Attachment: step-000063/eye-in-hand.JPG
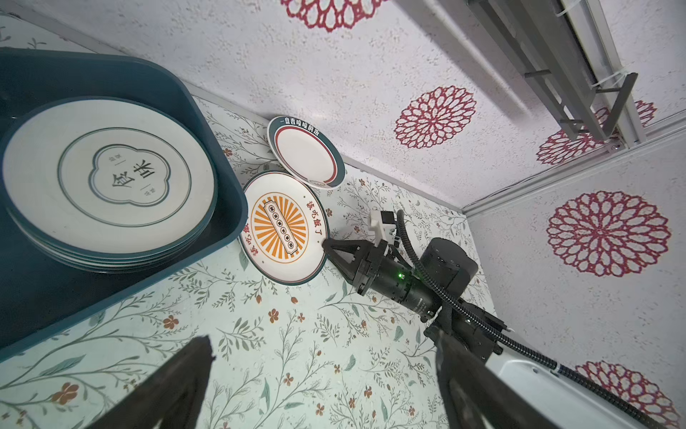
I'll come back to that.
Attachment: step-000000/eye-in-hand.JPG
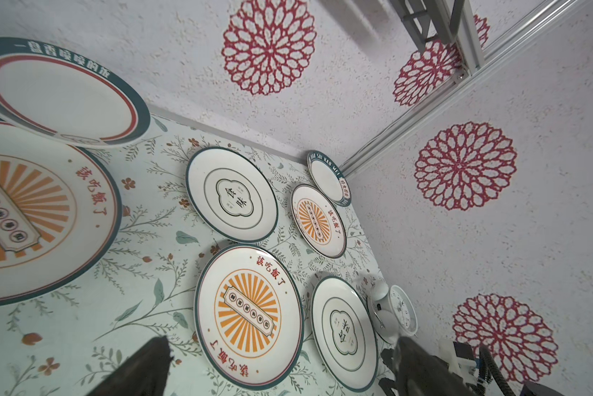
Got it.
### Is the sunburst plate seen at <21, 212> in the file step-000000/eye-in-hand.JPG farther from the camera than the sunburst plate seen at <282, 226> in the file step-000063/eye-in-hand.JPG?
no

